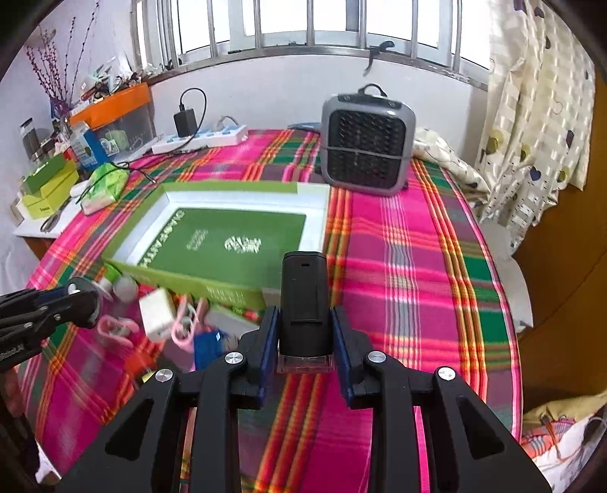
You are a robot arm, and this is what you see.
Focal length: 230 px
> Is the blue USB stick seen at <207, 343> further away from the camera than the spot at pixel <364, 295>? (Y/N)
N
> From this vantage point, how far off is the white charger seen at <158, 313>?
About 16.7 centimetres
> Which is the more distant of the spot at pixel <452, 88> and the grey fan heater seen at <366, 145>?
The spot at pixel <452, 88>
> What is the distance between the camera and the spot at pixel <341, 113>?
About 23.1 centimetres
